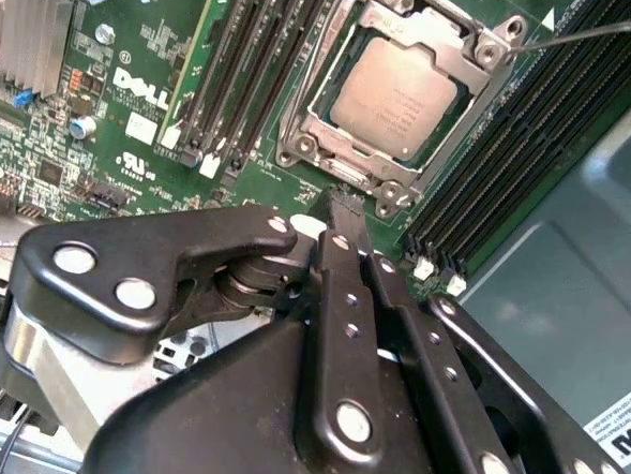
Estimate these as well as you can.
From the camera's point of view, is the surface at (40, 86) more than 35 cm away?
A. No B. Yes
A.

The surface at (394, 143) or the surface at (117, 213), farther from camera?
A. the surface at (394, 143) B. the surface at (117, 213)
B.

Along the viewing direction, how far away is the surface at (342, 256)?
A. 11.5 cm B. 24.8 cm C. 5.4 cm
A.

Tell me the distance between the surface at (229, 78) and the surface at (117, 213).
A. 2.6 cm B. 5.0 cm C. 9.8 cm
C.

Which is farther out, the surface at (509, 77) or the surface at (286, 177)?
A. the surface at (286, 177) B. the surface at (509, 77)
A.

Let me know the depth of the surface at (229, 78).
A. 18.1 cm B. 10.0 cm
A.

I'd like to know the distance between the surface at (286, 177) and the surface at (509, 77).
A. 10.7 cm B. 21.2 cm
A.

